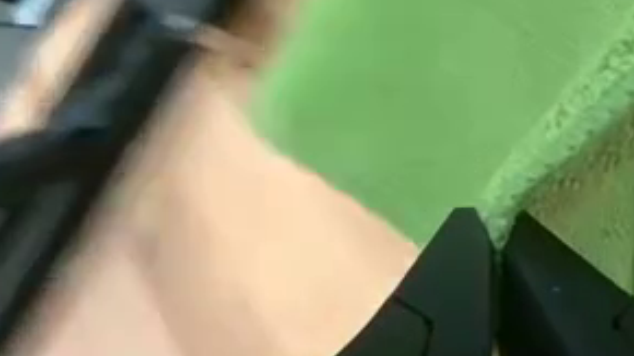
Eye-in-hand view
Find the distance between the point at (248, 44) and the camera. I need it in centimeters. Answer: About 35.5cm from the camera.
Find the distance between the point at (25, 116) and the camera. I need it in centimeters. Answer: About 50.0cm from the camera.
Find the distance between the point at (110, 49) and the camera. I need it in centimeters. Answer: About 40.8cm from the camera.
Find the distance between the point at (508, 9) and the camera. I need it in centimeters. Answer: About 15.6cm from the camera.
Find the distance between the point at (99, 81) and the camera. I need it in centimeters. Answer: About 40.1cm from the camera.
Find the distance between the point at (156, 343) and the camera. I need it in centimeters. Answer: About 34.9cm from the camera.
